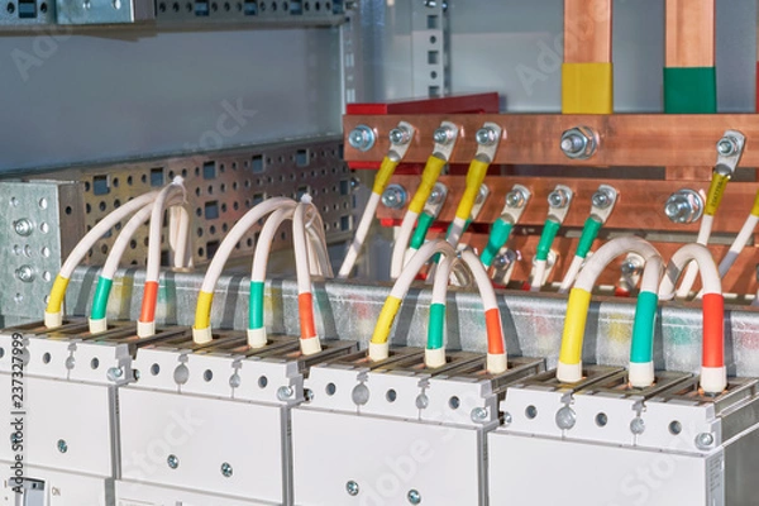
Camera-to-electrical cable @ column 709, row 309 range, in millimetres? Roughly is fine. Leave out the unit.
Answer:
1050
